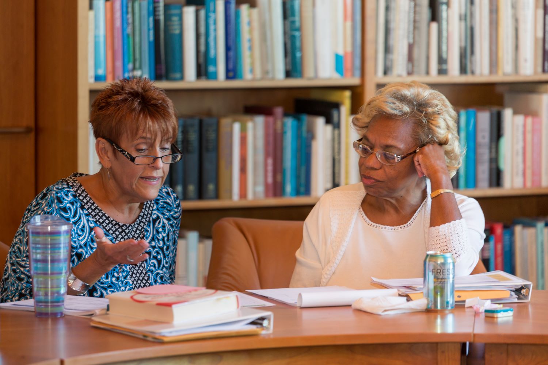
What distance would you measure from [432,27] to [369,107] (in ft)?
5.99

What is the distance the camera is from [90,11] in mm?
5391

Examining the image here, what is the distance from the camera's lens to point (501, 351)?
10.4ft

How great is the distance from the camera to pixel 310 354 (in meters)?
3.09

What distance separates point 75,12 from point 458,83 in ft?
7.21

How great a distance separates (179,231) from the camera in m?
6.03

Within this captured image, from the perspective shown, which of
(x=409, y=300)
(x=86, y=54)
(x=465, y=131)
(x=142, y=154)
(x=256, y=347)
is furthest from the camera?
(x=465, y=131)

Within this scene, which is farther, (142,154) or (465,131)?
(465,131)

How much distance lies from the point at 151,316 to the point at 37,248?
1.04ft

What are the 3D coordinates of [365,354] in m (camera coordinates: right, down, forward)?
(0.19, 0.36, 3.14)

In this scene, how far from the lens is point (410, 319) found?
10.9ft

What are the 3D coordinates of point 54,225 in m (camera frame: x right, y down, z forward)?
(-0.47, 0.09, 3.22)

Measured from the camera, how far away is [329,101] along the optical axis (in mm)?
6355

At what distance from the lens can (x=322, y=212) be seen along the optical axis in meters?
4.66

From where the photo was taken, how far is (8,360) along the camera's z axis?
107 inches

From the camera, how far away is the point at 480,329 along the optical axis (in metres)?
3.17

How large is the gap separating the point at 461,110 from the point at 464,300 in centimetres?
302

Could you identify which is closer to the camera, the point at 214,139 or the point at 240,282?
the point at 240,282

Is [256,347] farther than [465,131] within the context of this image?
No

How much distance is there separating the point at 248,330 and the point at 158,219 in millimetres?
1724

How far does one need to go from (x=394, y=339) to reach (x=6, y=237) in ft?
10.6

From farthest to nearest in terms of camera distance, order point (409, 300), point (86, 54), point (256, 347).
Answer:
point (86, 54) > point (409, 300) > point (256, 347)

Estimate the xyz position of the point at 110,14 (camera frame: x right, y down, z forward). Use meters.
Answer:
(-0.59, -0.61, 5.49)
